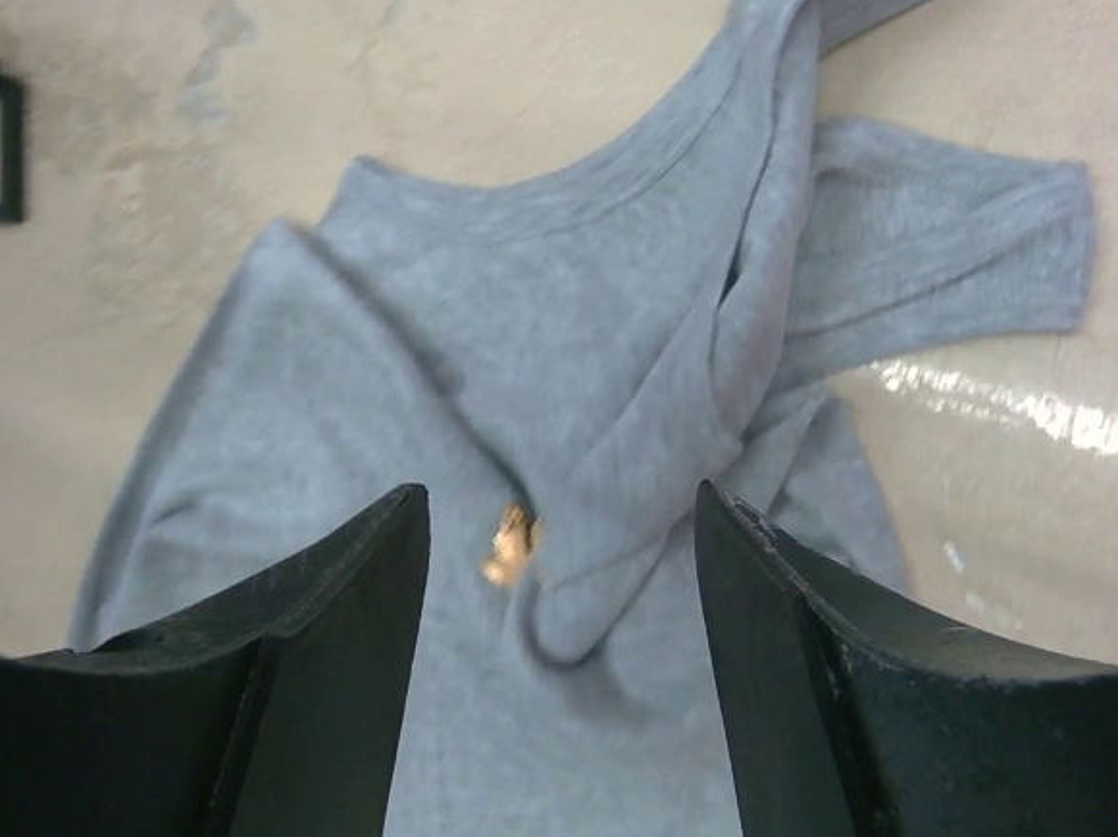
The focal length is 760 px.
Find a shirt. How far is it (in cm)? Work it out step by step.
Pixel: (512, 322)
Edges: (345, 174), (888, 514)
Span in the image = √((888 - 345)² + (514 - 174)²) = 641 px
True span ≈ 23.4 cm
Depth = focal length × true span / span in the image = 760 × 23.4 / 641 = 27.7 cm
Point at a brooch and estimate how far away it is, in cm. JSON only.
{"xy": [510, 543], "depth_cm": 25.7}
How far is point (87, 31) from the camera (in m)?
0.352
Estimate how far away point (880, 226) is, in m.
0.235
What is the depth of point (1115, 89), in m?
0.216
